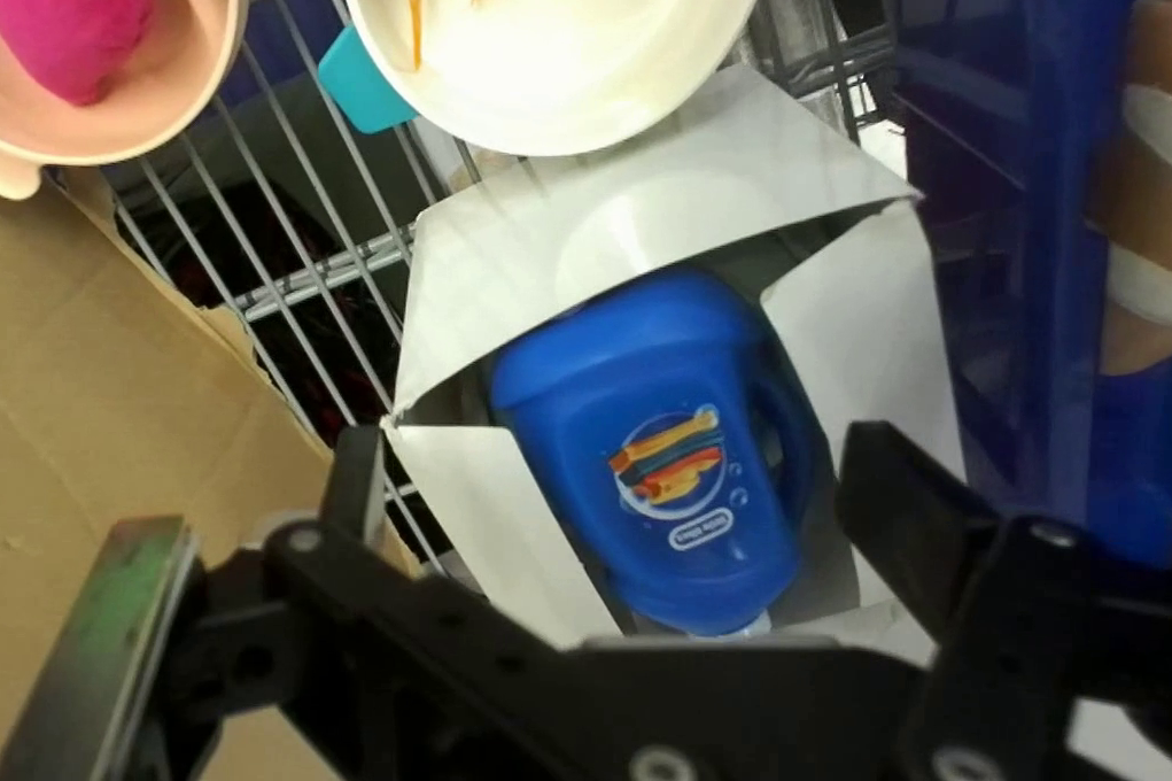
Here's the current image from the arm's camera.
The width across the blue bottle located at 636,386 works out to 6.9 cm.
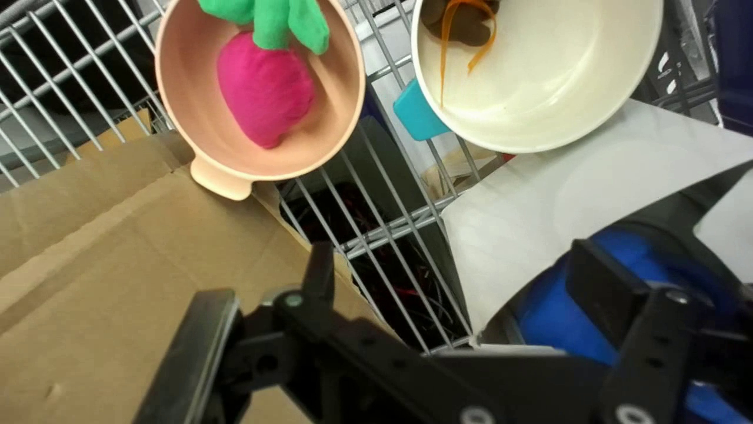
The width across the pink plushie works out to 5.7 cm.
